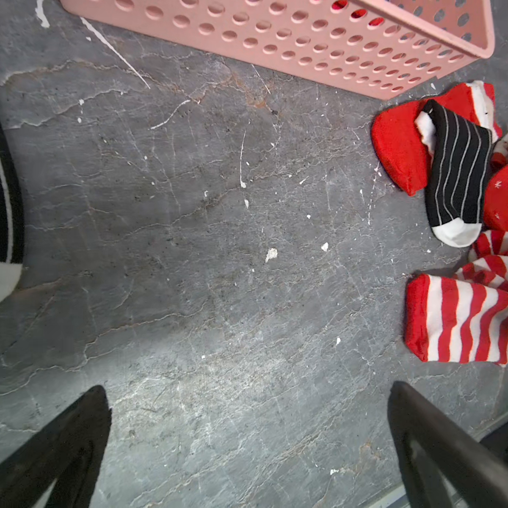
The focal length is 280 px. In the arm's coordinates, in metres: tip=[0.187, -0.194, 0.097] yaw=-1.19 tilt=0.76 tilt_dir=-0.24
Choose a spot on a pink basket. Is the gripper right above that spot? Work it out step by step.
Pink basket: at (361, 46)
Spot straight below the gripper: (178, 350)
Error right in the image ≈ 0.100 m
Error up in the image ≈ 0.183 m
Image right, in the arm's axes = (cos(yaw), sin(yaw)) = (cos(-1.19), sin(-1.19)) = (0.372, -0.928)
Image up, in the arm's axes = (-sin(yaw), cos(yaw)) = (0.928, 0.372)
Move = error right × image right + error up × image up = 0.100 × (0.372, -0.928) + 0.183 × (0.928, 0.372) = (0.207, -0.025) m
New position = tip + move = (0.187, -0.194) + (0.207, -0.025) = (0.394, -0.219) m
Length of the move = √(0.207² + (-0.025)²) = 0.209 m
Lined up (within 0.02 m)? 0.209 ≥ 0.02, so no
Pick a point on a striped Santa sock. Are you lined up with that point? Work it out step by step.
Striped Santa sock: at (462, 311)
Spot straight below the gripper: (178, 350)
Error right in the image ≈ 0.268 m
Error up in the image ≈ 0.011 m
Image right, in the arm's axes = (cos(yaw), sin(yaw)) = (cos(-1.19), sin(-1.19)) = (0.372, -0.928)
Image up, in the arm's axes = (-sin(yaw), cos(yaw)) = (0.928, 0.372)
Move = error right × image right + error up × image up = 0.268 × (0.372, -0.928) + 0.011 × (0.928, 0.372) = (0.110, -0.245) m
New position = tip + move = (0.187, -0.194) + (0.110, -0.245) = (0.297, -0.439) m
Length of the move = √(0.110² + (-0.245)²) = 0.269 m
Lined up (within 0.02 m)? 0.269 ≥ 0.02, so no
